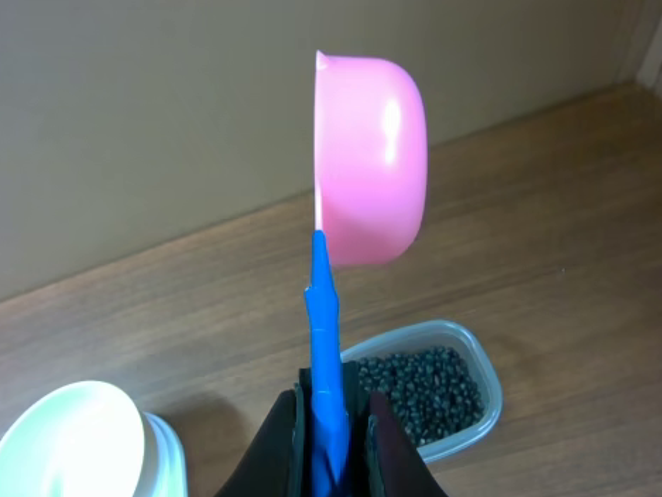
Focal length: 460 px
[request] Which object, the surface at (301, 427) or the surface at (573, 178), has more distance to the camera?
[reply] surface at (573, 178)
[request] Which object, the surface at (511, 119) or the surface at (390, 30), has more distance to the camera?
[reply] surface at (511, 119)
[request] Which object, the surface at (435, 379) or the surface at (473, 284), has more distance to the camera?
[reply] surface at (473, 284)
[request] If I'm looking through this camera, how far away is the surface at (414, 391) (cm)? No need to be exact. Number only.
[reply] 45
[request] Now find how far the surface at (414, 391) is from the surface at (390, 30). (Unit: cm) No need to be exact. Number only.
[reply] 40
